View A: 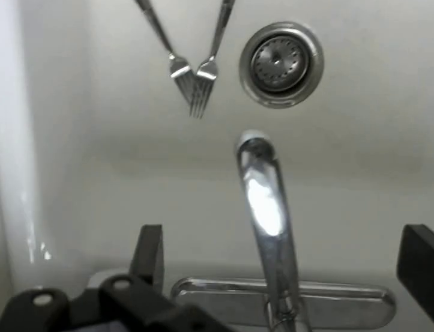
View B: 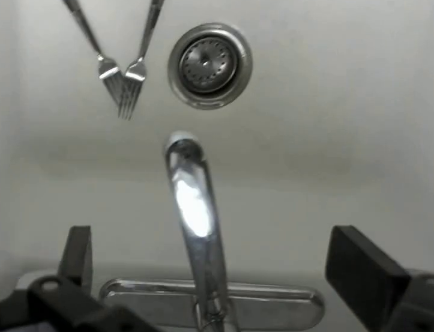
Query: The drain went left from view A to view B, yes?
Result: Yes
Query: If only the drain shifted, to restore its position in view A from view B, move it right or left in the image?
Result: Right
